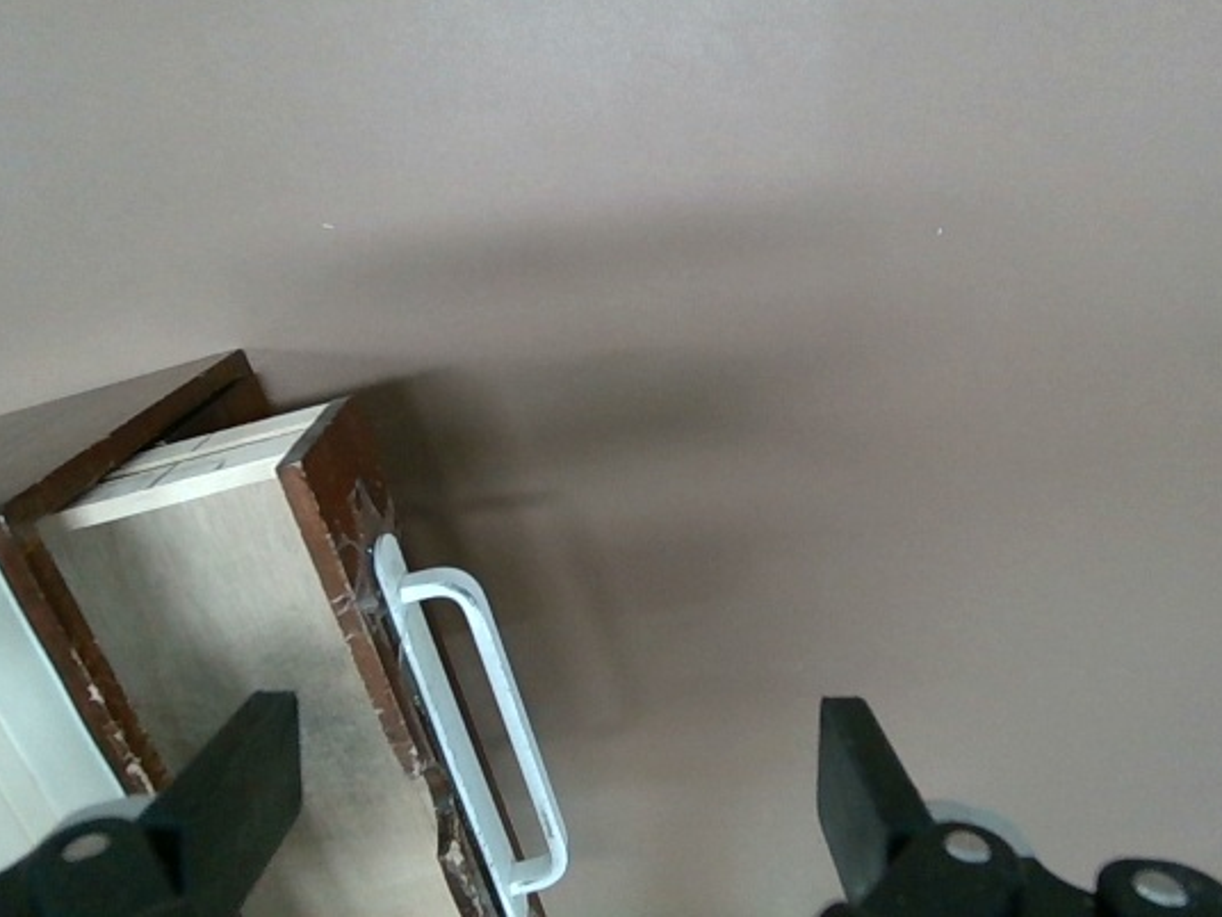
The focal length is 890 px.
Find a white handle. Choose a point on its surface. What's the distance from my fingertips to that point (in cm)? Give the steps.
Where the fingertips would meet: pixel (552, 666), depth ≈ 16.3 cm
White handle: pixel (406, 587), depth ≈ 37.2 cm
Ahead = object depth − fingertip depth = 37.2 − 16.3 = 20.9 cm
Right of the fingertips ≈ -7.7 cm
Down from the fingertips ≈ 3.4 cm
Distance = √(ahead² + right² + down²) = √(20.9² + (-7.7)² + 3.4²) = 22.5 cm
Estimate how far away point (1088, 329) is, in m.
0.50
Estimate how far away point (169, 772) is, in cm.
37.2
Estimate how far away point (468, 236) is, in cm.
48.0
